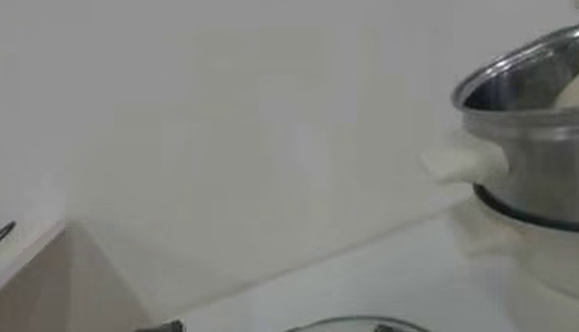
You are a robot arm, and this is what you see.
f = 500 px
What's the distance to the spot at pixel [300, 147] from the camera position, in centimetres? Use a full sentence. Measured from the camera, the spot at pixel [300, 147] is 68.1 cm away.
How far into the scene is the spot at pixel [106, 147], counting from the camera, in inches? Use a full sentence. From the lens, the spot at pixel [106, 147] is about 26.4 in away.
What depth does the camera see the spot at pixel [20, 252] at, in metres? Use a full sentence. The spot at pixel [20, 252] sits 0.561 m from the camera.
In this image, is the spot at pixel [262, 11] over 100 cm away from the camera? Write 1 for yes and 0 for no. 0
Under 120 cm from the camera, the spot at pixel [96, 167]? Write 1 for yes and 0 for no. 1
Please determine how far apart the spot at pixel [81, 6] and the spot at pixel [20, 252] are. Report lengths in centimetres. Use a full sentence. Between the spot at pixel [81, 6] and the spot at pixel [20, 252], the distance is 31.3 cm.
